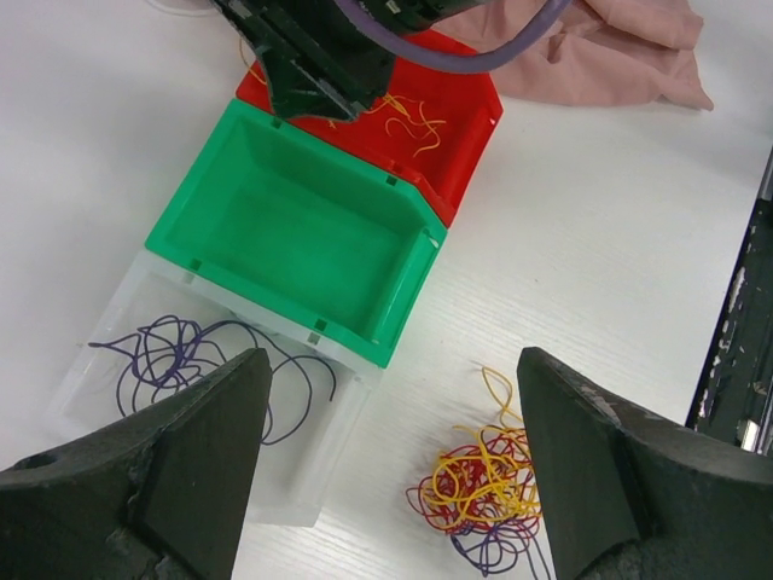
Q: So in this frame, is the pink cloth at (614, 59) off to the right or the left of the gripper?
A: right
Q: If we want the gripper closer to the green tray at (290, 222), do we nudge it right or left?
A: left
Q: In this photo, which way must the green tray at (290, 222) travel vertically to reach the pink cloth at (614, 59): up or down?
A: up
